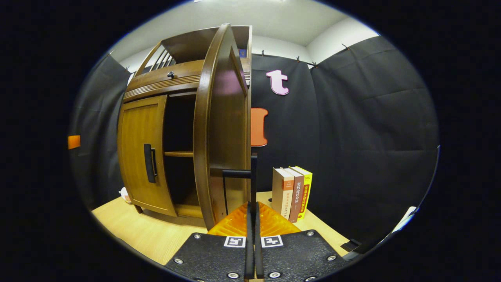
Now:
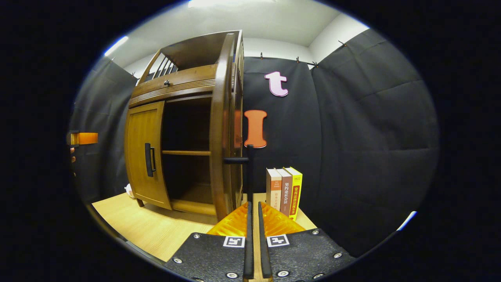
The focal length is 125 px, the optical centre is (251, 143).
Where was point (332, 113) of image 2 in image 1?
[331, 113]
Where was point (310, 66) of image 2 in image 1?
[309, 66]
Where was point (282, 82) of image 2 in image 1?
[282, 81]
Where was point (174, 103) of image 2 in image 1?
[177, 97]
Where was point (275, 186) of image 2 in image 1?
[287, 186]
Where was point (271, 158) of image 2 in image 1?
[271, 157]
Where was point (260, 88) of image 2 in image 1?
[262, 85]
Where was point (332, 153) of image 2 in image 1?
[331, 152]
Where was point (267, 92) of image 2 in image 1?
[269, 90]
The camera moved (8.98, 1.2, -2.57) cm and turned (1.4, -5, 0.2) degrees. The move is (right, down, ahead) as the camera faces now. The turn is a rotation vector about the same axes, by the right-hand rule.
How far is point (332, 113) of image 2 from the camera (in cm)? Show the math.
In image 1: (331, 113)
Lens distortion: too large to triangulate
Estimated depth ~ 87.2 cm
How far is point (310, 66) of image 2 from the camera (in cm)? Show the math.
In image 1: (309, 66)
Lens distortion: too large to triangulate
Estimated depth ~ 107.0 cm
